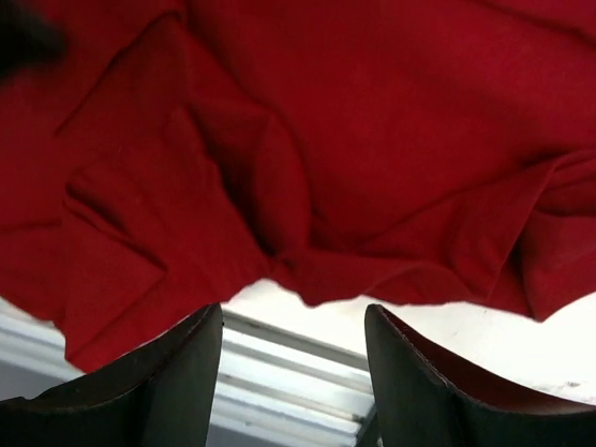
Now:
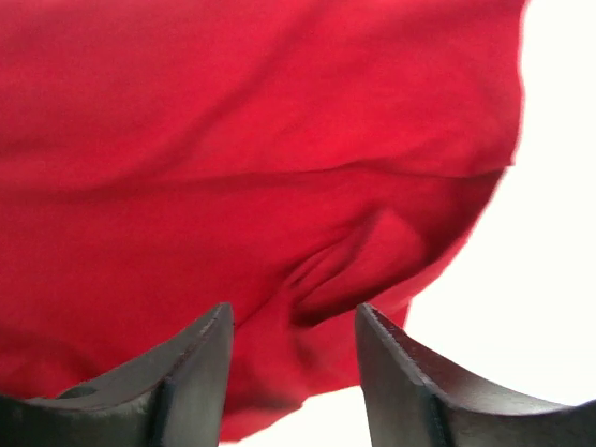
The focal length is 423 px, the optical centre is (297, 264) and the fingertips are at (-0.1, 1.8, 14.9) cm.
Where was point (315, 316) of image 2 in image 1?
[559, 213]
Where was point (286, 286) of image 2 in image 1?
[554, 167]
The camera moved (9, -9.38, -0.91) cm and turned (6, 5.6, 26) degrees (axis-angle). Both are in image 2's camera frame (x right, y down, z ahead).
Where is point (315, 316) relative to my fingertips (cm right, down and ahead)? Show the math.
In image 1: (559, 213)
Lens distortion: small
With the camera's turn undone = (559, 213) rotated by (-6, -5.6, -26) degrees = (467, 164)
Parallax in x = 467 − 315 = 152 px
Pixels from centre = 467 − 297 = 170 px
Depth = (focal length × move right − pixels from centre × move ahead) / parallax = (423 × 9 − 170 × (-0.91)) / 152 = (3807 − (-154.7)) / 152 = 3961.7 / 152 = 26.1 cm
Right of the camera = (x − centre x) × depth / focal length = (315 − 297) × 26.1 / 423 = 1.1 cm
Down from the camera = (y − centre y) × depth / focal length = (316 − 264) × 26.1 / 423 = 3.2 cm
Offset = (right, down, depth) − fingertips = (1.1, 3.2, 26.1) − (-0.1, 1.8, 14.9) = (1.2, 1.4, 11.2) cm
Would closing now pinch that exact spot? no
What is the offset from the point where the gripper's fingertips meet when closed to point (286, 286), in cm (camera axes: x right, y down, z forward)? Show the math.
In image 1: (554, 167)
Lens distortion: small
With the camera's turn undone = (554, 167) rotated by (-6, -5.6, -26) degrees = (442, 129)
Parallax in y = 129 − 286 = -157 px
Pixels from centre = 129 − 264 = -135 px
Depth = (focal length × move down − pixels from centre × move ahead) / parallax = (423 × (-9.38) − (-135) × (-0.91)) / (-157) = (-3967.74 − 122.85) / (-157) = -4090.59 / (-157) = 26.1 cm
Right of the camera = (x − centre x) × depth / focal length = (286 − 297) × 26.1 / 423 = -0.7 cm
Down from the camera = (y − centre y) × depth / focal length = (286 − 264) × 26.1 / 423 = 1.4 cm
Offset = (right, down, depth) − fingertips = (-0.7, 1.4, 26.1) − (-0.1, 1.8, 14.9) = (-0.6, -0.4, 11.2) cm
Would closing now pinch that exact spot? no
